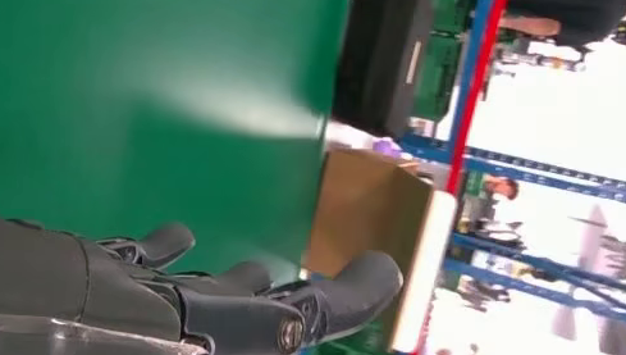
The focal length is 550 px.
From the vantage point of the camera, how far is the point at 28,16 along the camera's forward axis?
312 mm

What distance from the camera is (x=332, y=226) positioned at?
0.904 m

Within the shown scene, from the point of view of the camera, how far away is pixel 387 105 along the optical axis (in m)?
0.859

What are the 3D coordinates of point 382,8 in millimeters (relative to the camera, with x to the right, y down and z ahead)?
(107, -265, 855)

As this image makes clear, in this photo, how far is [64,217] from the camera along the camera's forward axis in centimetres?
39.0

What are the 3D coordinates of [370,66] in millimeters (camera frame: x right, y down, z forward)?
(88, -173, 853)

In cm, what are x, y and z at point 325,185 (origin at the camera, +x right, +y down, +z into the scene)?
(1.9, 1.1, 91.2)

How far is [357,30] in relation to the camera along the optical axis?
864mm

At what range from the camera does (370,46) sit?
33.74 inches

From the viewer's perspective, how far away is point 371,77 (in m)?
0.854

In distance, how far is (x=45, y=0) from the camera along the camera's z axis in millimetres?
321

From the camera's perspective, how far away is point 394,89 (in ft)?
2.814
